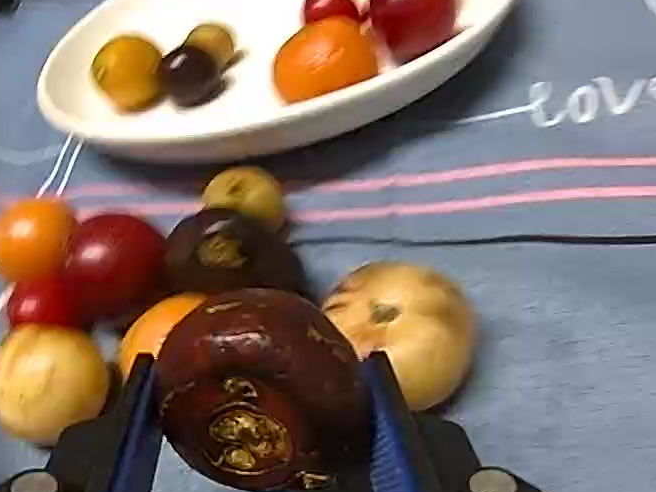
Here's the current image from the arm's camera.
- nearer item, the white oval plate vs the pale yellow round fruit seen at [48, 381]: the pale yellow round fruit
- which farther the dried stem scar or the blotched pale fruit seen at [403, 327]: the blotched pale fruit
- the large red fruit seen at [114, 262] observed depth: 19.1cm
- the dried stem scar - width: 1.5cm
